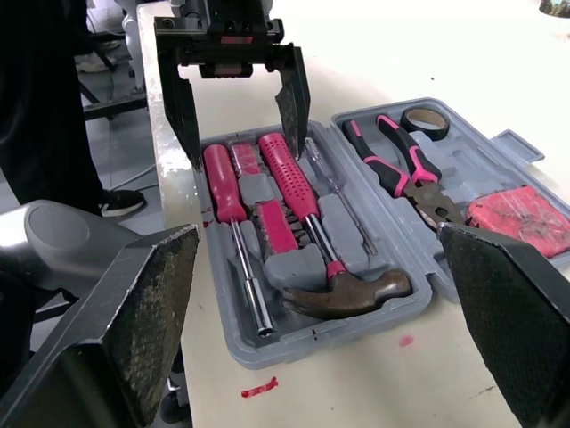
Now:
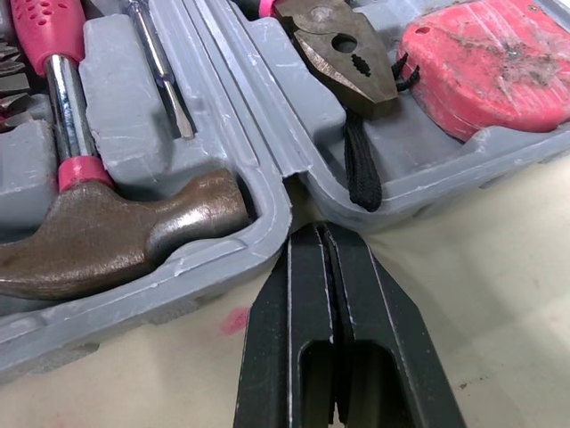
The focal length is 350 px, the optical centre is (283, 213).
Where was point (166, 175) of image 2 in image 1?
[368, 270]
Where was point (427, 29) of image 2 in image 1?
[482, 206]
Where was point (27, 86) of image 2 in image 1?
[301, 228]
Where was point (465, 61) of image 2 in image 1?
[502, 223]
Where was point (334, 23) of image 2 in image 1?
[434, 201]
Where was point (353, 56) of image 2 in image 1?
[446, 219]
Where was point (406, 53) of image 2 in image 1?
[471, 216]
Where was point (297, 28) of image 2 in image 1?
[416, 203]
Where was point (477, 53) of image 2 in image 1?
[508, 219]
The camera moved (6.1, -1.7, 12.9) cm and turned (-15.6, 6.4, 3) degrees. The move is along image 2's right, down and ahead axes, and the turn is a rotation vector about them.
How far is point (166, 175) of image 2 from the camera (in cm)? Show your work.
Match in image 1: (368, 270)
Lens distortion: small
Corrected for the turn = (368, 270) rotated by (15.6, -6.4, -3) degrees = (327, 170)
Shift in x = 327 - 166 = 161 px
Pixels from centre = 327 - 283 = 44 px
Depth = (focal length * move right - pixels from centre * move ahead) / shift = (350 * 6.1 - 44 * 12.9) / 161 = (2135 - 567.6) / 161 = 1567.4 / 161 = 9.7 cm
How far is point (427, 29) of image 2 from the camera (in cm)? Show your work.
Match in image 1: (482, 206)
Lens distortion: small
Corrected for the turn = (482, 206) rotated by (15.6, -6.4, -3) degrees = (438, 101)
Shift in y = 101 - 29 = 72 px
Pixels from centre = 101 - 213 = -112 px
Depth = (focal length * move down - pixels from centre * move ahead) / shift = (350 * (-1.7) - (-112) * 12.9) / 72 = (-595 - (-1444.8)) / 72 = 849.8 / 72 = 11.8 cm
